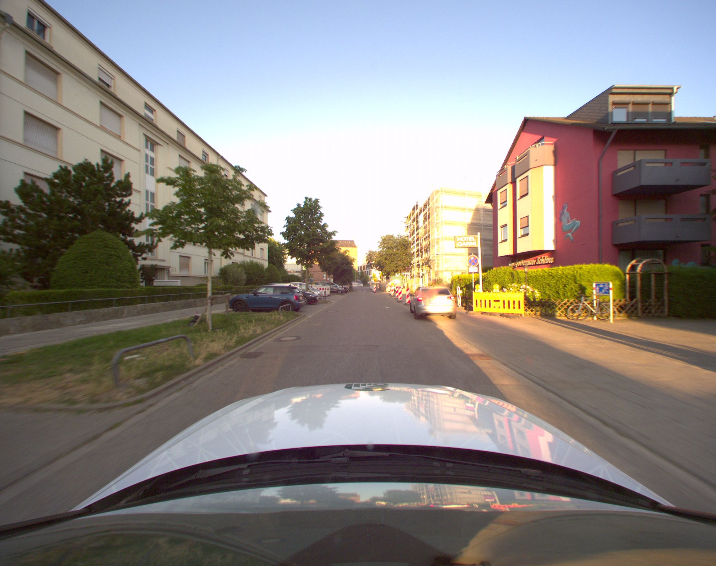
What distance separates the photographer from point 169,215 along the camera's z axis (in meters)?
7.30

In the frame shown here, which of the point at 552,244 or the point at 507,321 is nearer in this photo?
the point at 507,321

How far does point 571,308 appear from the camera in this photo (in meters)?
10.8

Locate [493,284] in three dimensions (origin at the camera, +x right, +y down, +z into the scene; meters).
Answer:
(7.13, 0.15, 14.68)

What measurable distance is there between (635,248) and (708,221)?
2860 millimetres

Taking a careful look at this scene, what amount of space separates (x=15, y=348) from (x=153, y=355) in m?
3.78

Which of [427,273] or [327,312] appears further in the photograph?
[427,273]

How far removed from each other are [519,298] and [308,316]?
967cm

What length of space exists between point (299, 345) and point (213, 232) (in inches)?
182

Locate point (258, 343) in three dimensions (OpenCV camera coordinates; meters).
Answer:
(-2.84, 1.66, 7.27)

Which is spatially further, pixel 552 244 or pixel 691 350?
pixel 552 244

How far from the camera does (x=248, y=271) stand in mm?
27292

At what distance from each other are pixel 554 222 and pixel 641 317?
28.8ft

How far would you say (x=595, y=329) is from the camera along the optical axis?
28.5 ft

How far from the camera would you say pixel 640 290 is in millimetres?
11919

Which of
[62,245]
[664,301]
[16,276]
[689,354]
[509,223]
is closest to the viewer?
[689,354]

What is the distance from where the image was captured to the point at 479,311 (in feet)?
42.1

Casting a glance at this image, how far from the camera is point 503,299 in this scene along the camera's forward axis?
12.1 m

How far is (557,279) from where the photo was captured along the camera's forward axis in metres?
13.0

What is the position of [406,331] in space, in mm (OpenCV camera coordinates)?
(1418, 1621, 8758)

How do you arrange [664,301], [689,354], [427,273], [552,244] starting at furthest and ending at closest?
[427,273], [552,244], [664,301], [689,354]

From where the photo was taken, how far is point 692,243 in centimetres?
1505

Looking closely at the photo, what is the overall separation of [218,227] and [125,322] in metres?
6.35
